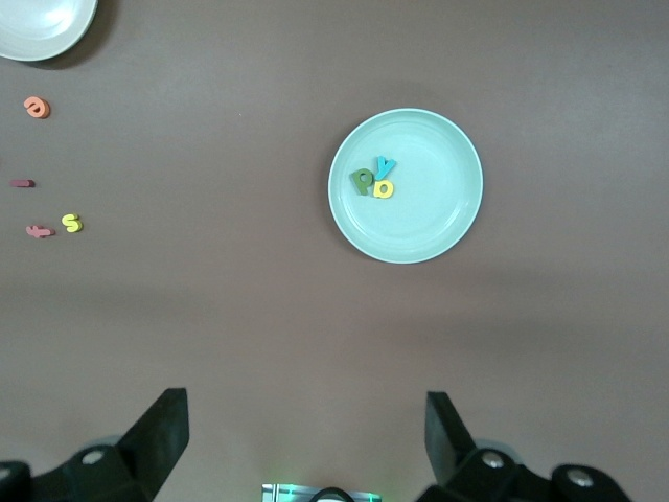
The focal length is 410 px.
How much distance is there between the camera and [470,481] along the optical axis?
0.10m

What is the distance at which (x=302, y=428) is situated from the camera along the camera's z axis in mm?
638

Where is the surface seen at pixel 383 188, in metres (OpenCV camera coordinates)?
(0.061, -0.085, 0.538)

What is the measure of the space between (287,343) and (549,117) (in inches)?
18.64

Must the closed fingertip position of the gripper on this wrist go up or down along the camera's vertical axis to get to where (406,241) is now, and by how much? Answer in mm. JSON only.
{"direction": "up", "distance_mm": 76}

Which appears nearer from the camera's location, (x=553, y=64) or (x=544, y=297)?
(x=553, y=64)

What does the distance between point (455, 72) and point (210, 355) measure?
52.3 cm

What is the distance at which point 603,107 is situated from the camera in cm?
51.5

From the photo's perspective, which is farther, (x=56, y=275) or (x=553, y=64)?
(x=56, y=275)

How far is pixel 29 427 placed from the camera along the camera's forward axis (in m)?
0.65

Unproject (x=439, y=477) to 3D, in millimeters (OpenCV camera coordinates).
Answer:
(33, 72, 128)

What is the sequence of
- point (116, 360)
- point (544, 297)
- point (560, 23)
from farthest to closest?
point (116, 360) → point (544, 297) → point (560, 23)

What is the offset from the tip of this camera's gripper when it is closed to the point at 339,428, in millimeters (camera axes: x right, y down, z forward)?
(14, 218, 473)

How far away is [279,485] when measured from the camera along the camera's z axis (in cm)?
66.6

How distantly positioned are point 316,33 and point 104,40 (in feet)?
0.89

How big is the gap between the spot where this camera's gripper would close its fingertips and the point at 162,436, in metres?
0.06

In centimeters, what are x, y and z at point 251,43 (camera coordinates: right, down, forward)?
(-10.8, -26.4, 50.6)

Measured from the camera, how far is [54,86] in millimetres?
524

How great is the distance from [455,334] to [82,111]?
0.60 meters

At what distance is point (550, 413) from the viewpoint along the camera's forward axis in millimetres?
620

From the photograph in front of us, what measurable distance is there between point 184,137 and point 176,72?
0.265 ft

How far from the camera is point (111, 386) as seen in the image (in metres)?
0.63

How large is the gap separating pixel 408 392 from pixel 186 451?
1.222 ft

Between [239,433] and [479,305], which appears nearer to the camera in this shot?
[479,305]

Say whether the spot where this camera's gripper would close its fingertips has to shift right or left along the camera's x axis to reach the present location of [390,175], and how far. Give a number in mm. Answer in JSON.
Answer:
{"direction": "right", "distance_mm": 82}

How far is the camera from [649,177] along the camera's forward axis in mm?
534

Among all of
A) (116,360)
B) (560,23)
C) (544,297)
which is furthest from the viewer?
(116,360)
